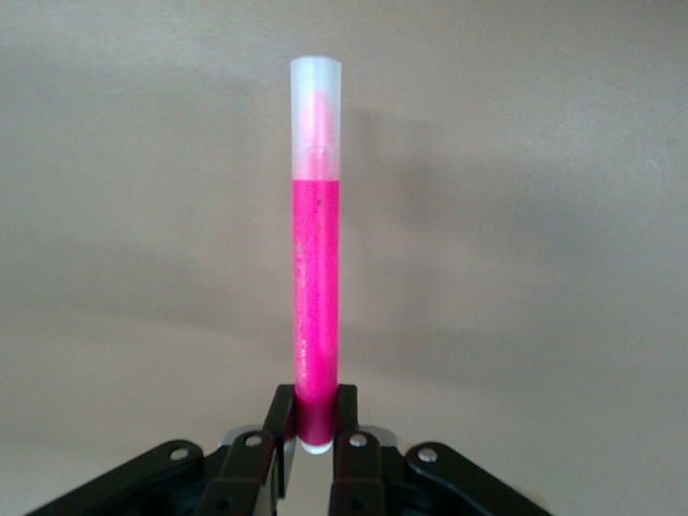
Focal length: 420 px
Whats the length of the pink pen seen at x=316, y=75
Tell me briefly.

I make the pink pen seen at x=316, y=75 about 0.13 meters.

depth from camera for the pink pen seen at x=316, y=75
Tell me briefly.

Maybe 0.12 meters.

